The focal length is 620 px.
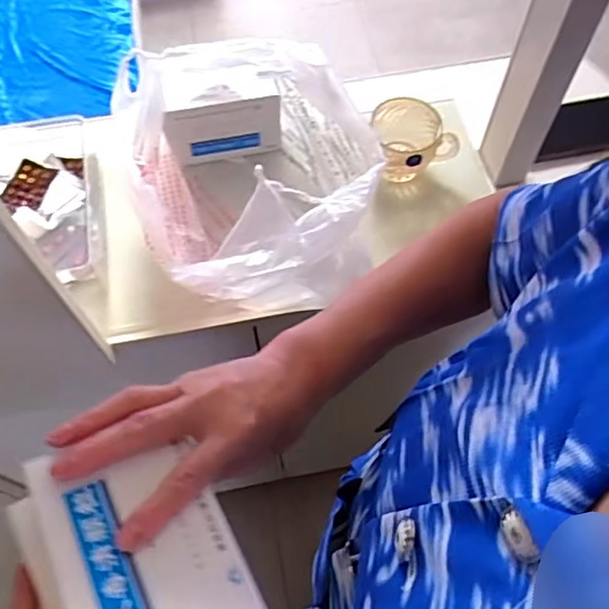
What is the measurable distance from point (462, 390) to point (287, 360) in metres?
0.130

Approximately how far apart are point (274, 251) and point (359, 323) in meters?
0.137

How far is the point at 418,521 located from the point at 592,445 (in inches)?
4.20

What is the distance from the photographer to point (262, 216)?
547 mm

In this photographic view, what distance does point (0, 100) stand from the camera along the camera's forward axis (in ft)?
4.701

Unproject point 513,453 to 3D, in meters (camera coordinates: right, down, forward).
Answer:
(0.095, 0.067, 0.280)

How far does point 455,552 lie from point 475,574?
1.5 centimetres

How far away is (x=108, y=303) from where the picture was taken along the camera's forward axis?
646 millimetres

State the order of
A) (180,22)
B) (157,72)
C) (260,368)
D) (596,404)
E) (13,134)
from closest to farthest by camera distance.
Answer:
(596,404)
(260,368)
(157,72)
(13,134)
(180,22)

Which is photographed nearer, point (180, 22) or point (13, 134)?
point (13, 134)

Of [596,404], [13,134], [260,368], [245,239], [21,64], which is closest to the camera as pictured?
[596,404]

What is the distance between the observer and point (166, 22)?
1.928 m

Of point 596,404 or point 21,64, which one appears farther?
point 21,64

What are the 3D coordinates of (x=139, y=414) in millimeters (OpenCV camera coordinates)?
(-93, 62, 347)

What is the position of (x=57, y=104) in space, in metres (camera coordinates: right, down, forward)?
(-0.574, -0.465, 1.439)

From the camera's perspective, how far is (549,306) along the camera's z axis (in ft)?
1.023

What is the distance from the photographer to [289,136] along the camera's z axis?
2.408 feet

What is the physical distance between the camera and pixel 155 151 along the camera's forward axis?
632 mm

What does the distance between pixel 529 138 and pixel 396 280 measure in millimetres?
300

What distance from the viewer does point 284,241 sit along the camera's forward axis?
1.811 ft

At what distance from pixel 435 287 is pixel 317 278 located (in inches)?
5.93

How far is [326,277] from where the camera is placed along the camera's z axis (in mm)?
600

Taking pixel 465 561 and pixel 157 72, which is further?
pixel 157 72
